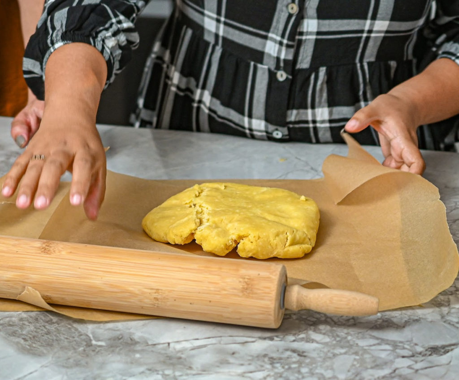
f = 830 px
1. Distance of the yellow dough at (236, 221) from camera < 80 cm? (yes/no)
No
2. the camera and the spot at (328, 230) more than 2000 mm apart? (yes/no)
No
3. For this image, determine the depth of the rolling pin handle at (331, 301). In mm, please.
859
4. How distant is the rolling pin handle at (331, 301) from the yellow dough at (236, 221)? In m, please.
0.206
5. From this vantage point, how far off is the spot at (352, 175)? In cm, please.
112.9
